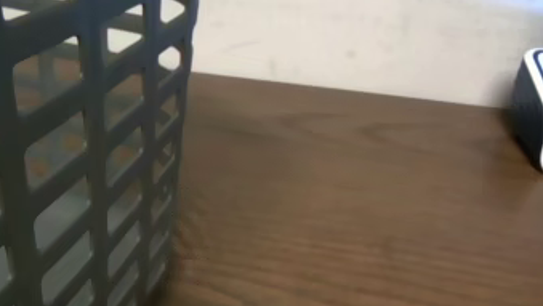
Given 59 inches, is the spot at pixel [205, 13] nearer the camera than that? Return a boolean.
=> true
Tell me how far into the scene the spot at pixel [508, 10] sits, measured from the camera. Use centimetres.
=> around 55 centimetres
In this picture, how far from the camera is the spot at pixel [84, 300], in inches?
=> around 8 inches
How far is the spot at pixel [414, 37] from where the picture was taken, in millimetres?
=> around 580 millimetres
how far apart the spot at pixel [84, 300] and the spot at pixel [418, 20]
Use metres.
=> around 0.48 metres
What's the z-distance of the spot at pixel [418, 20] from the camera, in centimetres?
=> around 57 centimetres
